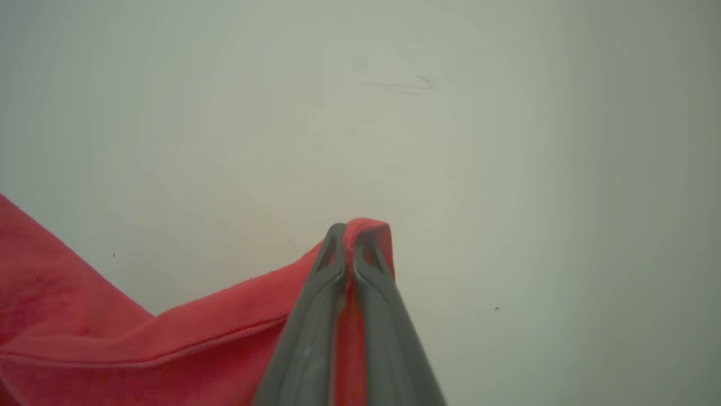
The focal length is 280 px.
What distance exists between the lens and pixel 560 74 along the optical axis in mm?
371

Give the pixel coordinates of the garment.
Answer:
(141, 344)
